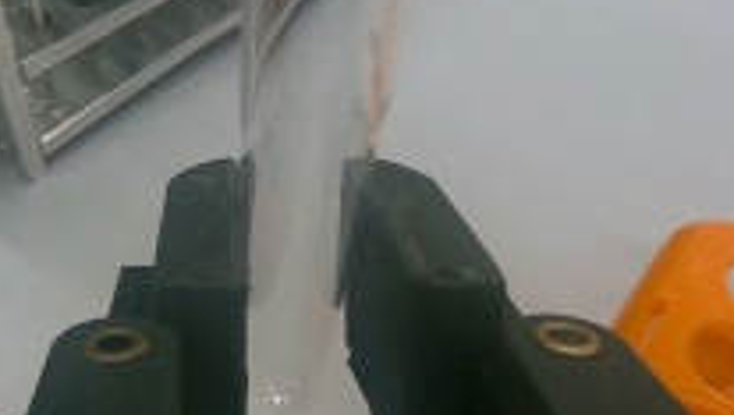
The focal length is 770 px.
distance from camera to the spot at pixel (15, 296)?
It's 202mm away.
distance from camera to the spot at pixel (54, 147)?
It's 231mm away.
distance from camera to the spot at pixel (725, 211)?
It's 258mm away.
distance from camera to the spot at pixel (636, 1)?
It's 332mm away.
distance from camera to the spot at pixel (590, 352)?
It's 75mm away.
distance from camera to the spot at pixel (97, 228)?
It's 222mm away.
